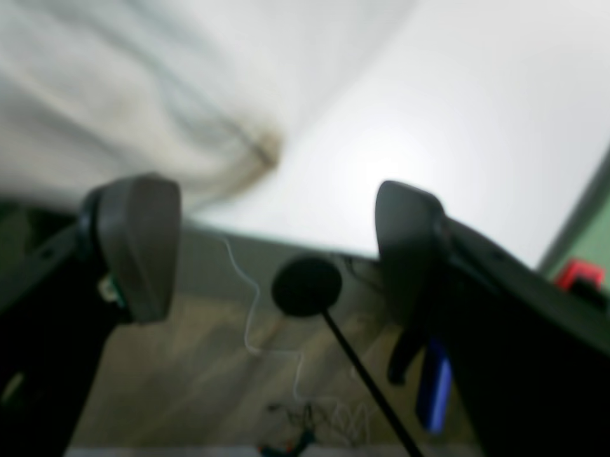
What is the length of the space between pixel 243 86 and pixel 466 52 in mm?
104

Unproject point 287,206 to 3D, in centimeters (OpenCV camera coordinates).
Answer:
(-0.9, -1.1, 16.8)

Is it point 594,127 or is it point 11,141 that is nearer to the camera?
point 11,141

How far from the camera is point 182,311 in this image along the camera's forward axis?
1.02m

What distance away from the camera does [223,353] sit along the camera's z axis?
1127 mm

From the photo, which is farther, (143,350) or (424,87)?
(143,350)

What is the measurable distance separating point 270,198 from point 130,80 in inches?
2.95

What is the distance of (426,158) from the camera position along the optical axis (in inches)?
7.15

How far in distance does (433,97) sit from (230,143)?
0.321ft

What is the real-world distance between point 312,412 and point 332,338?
13.42 inches

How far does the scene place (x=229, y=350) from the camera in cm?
112.9

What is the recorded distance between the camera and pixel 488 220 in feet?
0.67

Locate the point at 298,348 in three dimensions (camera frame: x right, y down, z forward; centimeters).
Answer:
(-2.6, 42.0, 121.7)

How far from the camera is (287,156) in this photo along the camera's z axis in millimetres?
159

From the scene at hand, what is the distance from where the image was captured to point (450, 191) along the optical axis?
19.1 centimetres

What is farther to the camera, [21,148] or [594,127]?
[594,127]

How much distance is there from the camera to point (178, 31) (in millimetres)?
127
